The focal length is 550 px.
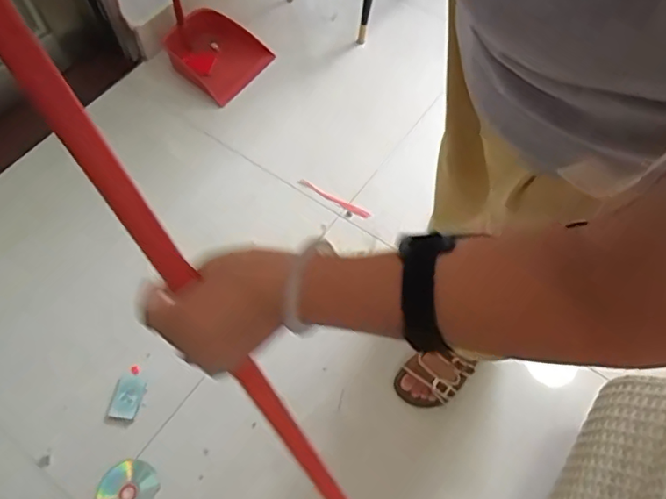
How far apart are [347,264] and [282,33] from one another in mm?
1665

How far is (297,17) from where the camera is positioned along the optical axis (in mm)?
1893

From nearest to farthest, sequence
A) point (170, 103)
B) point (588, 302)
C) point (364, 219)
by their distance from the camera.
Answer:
1. point (588, 302)
2. point (364, 219)
3. point (170, 103)

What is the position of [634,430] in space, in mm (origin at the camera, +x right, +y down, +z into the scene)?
(460, 272, 869)

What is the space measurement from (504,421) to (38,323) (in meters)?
1.04

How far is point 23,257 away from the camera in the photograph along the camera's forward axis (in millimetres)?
1403

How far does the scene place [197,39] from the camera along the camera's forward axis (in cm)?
173.6

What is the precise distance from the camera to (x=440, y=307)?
0.34 meters

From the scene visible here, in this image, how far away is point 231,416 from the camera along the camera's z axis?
3.854 feet

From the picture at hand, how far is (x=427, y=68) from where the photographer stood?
5.227 ft

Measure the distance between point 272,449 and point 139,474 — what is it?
10.26 inches

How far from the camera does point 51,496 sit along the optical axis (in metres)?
1.10

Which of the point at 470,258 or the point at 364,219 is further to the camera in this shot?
the point at 364,219

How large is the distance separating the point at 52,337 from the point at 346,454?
708mm

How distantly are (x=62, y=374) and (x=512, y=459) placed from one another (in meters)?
0.96

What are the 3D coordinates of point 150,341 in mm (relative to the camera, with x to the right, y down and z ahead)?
(-410, 203, 1263)

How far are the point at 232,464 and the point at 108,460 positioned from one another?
0.803 feet

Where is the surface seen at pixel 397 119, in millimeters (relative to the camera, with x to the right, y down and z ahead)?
(184, -376, 1555)

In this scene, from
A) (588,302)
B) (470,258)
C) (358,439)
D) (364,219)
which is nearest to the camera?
(588,302)

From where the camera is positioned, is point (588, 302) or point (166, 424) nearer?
point (588, 302)

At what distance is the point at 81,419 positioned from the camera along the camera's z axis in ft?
3.87

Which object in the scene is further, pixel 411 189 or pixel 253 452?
pixel 411 189

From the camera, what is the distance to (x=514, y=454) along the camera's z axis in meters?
1.14
